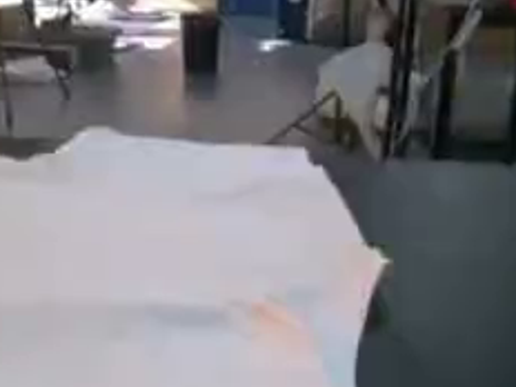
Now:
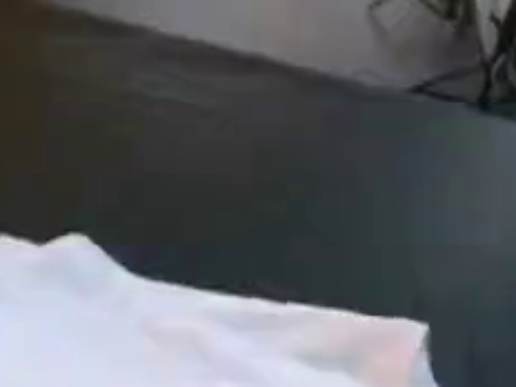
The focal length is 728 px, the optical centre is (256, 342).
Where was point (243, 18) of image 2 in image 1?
hidden
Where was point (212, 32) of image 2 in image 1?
hidden
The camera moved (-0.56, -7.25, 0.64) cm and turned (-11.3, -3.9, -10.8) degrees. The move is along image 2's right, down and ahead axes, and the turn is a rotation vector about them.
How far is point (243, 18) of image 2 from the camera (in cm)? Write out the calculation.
Same point in image 1: hidden, so can't triangulate
Depth ≈ 294.5 cm
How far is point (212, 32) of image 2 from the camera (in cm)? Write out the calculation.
Same point in image 1: hidden, so can't triangulate
Depth ≈ 280.1 cm
